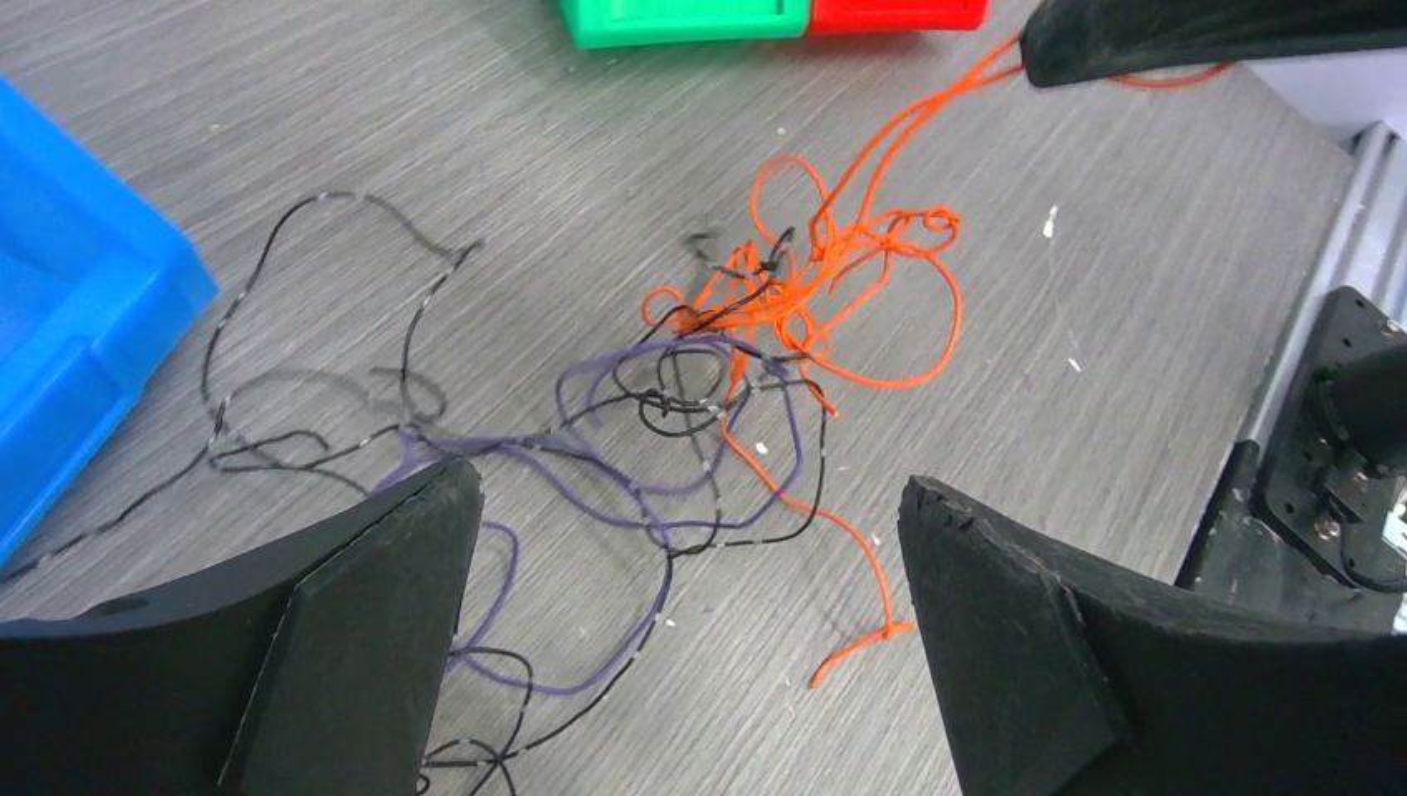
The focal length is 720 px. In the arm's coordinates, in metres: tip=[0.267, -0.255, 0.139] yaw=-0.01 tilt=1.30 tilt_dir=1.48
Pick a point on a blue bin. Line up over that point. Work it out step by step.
Blue bin: pixel (105, 277)
Going straight down, the gripper lands at: (600, 586)
Offset right in the picture ≈ -0.152 m
Offset up in the picture ≈ 0.069 m
Picture right, in the arm's axes = (cos(yaw), sin(yaw)) = (cos(-0.01), sin(-0.01)) = (1.000, -0.010)
Picture up, in the arm's axes = (-sin(yaw), cos(yaw)) = (0.010, 1.000)
Move = offset right × picture right + offset up × picture up = -0.152 × (1.000, -0.010) + 0.069 × (0.010, 1.000) = (-0.151, 0.071) m
Goal = tip + move = (0.267, -0.255) + (-0.151, 0.071) = (0.116, -0.184) m
Distance to move = √((-0.151)² + 0.071²) = 0.167 m
Lined up to begin with (within 0.02 m)? 0.167 ≥ 0.02, so no
